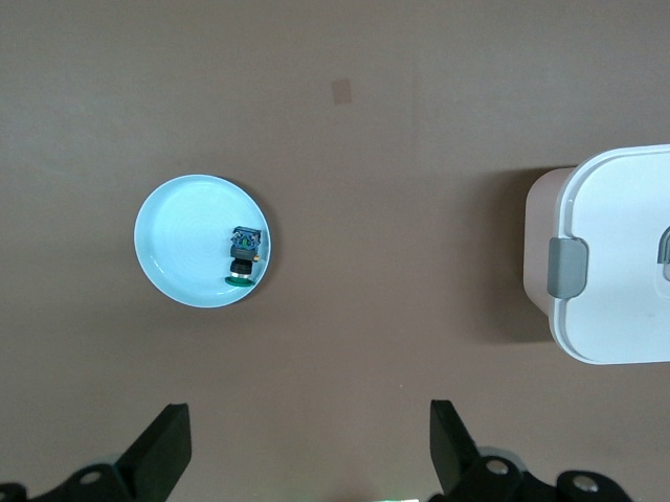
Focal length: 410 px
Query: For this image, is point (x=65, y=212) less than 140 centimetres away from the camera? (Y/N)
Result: Y
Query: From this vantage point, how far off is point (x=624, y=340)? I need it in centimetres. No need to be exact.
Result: 45 centimetres
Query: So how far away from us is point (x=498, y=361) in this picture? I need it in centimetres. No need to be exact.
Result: 61 centimetres
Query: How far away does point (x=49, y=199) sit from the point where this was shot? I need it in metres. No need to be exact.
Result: 0.55 metres
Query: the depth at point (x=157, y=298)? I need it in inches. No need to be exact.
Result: 23 inches
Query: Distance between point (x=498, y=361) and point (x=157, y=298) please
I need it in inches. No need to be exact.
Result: 20 inches
